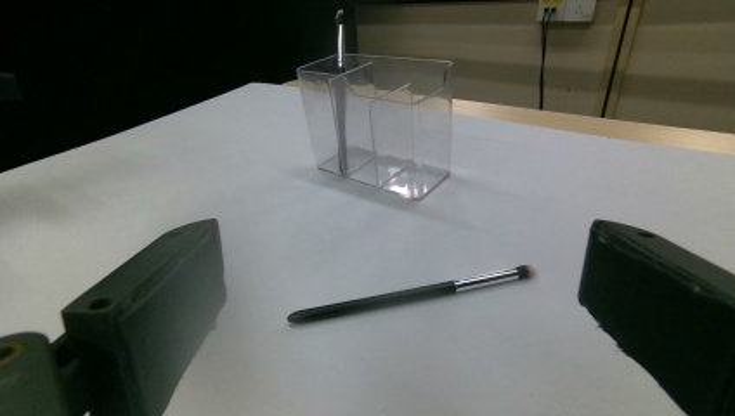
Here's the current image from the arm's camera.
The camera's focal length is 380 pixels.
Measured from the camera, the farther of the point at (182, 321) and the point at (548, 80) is the point at (548, 80).
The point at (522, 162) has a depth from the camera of 351 mm.
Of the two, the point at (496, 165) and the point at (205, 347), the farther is the point at (496, 165).
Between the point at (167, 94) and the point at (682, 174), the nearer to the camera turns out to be the point at (682, 174).
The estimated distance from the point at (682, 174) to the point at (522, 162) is 122 mm.
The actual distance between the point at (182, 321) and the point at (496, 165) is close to 328 mm.
